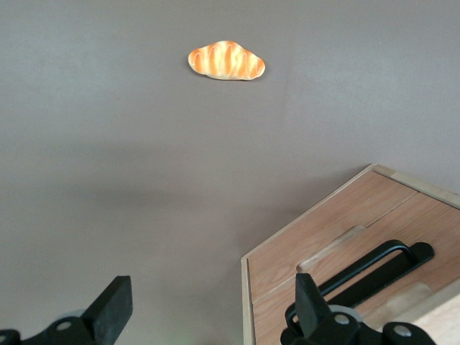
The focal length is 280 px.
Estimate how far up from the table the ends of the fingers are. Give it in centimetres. around 39.4 cm
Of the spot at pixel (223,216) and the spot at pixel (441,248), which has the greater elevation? the spot at pixel (441,248)
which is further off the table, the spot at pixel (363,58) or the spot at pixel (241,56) the spot at pixel (241,56)
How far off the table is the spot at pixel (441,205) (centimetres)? around 21.0 cm
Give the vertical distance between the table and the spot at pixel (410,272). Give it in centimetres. around 26.8 cm
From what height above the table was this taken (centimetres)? around 54.1 cm
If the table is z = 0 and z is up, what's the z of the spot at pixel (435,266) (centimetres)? around 27.9 cm
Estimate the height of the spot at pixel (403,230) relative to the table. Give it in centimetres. around 20.9 cm
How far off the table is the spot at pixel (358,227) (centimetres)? around 14.9 cm
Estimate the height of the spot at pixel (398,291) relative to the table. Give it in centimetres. around 28.0 cm
